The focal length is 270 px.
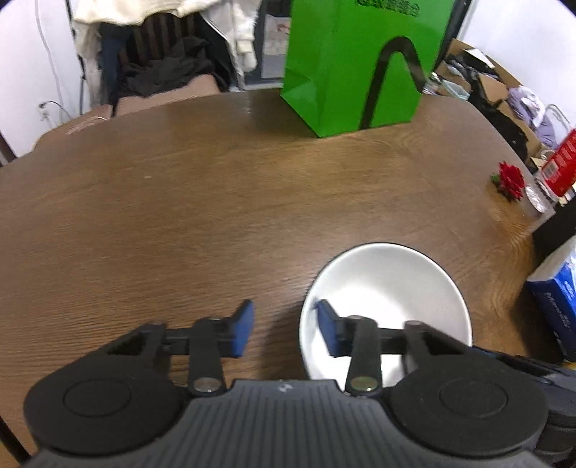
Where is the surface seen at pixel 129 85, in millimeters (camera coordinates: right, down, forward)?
(-548, -544, 708)

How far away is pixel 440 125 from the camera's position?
358 millimetres

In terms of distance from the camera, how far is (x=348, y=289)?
18.0cm

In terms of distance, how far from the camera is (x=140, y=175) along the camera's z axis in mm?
244

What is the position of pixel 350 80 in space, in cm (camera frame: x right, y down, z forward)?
(6.8, -16.9, 24.4)

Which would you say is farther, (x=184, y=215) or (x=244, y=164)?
(x=244, y=164)

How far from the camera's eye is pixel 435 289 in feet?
0.527

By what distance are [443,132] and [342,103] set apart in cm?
20.3

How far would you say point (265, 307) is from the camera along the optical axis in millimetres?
196

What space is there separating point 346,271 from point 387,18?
250 millimetres

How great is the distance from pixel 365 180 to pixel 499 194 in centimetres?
22.9

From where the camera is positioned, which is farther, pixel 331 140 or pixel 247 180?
pixel 331 140

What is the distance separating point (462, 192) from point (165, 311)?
34.9 centimetres

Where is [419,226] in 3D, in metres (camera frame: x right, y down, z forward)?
(0.134, -0.014, 0.248)

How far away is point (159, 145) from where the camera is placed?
0.268 metres

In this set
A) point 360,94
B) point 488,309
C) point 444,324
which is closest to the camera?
point 444,324

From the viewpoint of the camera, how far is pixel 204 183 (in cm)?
24.6

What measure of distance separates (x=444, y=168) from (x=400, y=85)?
0.400 feet

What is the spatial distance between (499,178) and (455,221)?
15.5 cm

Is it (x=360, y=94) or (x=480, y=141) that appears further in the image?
(x=480, y=141)

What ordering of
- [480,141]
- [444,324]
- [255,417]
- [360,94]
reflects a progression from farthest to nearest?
[480,141]
[360,94]
[444,324]
[255,417]

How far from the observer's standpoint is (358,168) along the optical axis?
27.7 cm

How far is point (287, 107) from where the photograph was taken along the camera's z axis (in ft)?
1.057
